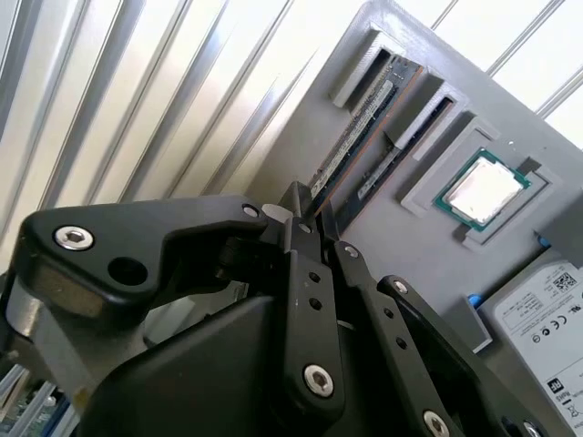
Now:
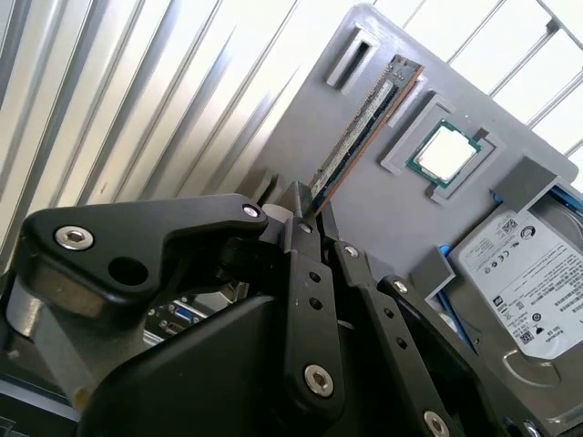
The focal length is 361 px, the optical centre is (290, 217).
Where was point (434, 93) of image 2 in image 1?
[473, 115]
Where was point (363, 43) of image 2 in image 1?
[382, 50]
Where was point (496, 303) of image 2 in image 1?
[554, 388]
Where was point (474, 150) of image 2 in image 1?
[520, 187]
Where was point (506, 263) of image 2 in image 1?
[564, 333]
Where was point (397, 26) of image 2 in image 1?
[425, 27]
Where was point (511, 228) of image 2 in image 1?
[567, 284]
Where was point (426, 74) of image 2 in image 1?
[464, 90]
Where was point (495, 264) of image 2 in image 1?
[546, 331]
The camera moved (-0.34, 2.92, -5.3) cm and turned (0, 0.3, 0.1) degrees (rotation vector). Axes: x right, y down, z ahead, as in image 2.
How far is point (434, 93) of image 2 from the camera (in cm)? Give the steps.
Same point in image 1: (473, 115)
Lens distortion: small
With the camera's turn undone = (473, 115) rotated by (0, -0.3, -0.1) degrees = (470, 115)
Disparity in x = 470 - 434 = 36 px
Pixels from centre = 470 - 290 = 180 px
Depth = (focal length * move right - pixels from centre * move ahead) / disparity = (361 * (-0.34) - 180 * (-5.3)) / 36 = (-122.74 - (-954)) / 36 = 831.26 / 36 = 23.1 cm
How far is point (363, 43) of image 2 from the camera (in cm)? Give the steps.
Same point in image 1: (382, 50)
Lens distortion: small
With the camera's turn undone = (382, 50) rotated by (0, -0.3, -0.1) degrees = (380, 50)
Disparity in x = 380 - 363 = 17 px
Pixels from centre = 380 - 290 = 90 px
Depth = (focal length * move right - pixels from centre * move ahead) / disparity = (361 * (-0.34) - 90 * (-5.3)) / 17 = (-122.74 - (-477)) / 17 = 354.26 / 17 = 20.8 cm
